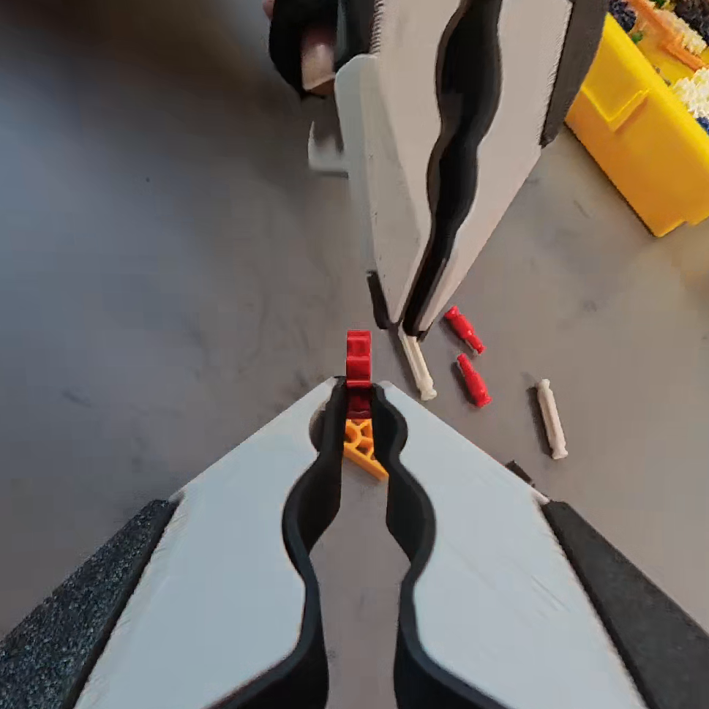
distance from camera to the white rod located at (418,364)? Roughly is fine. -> Approximately 222 mm
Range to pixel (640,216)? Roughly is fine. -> Approximately 334 mm
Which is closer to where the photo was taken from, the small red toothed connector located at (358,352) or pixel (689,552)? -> The small red toothed connector located at (358,352)
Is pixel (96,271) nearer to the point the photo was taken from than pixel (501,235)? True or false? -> True
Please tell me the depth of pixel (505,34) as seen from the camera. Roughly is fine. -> Approximately 175 mm
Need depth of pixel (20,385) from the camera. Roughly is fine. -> Approximately 170 mm
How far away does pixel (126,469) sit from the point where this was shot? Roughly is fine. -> Approximately 169 mm
